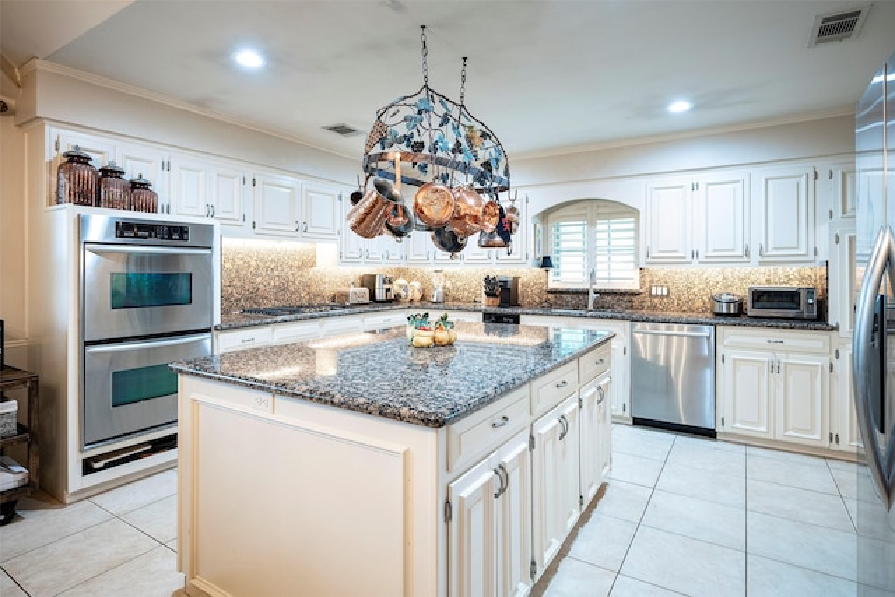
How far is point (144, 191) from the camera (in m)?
3.354
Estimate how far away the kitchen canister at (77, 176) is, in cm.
300.6
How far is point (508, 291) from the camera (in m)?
5.422
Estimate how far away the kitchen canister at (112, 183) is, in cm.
316.4
